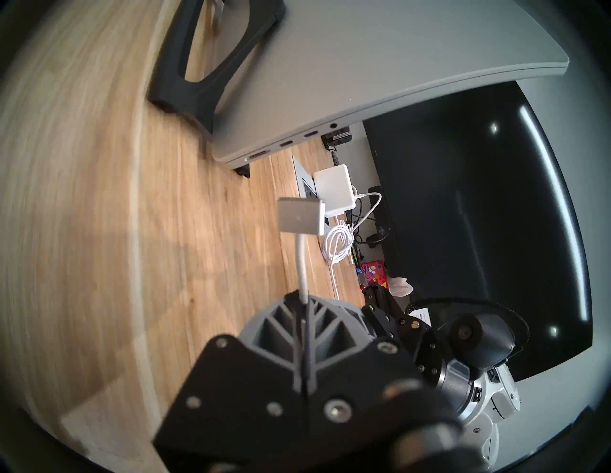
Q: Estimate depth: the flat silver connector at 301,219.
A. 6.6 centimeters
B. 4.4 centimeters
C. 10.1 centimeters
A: C.
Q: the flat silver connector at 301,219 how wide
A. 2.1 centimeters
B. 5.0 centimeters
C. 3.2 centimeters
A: A.
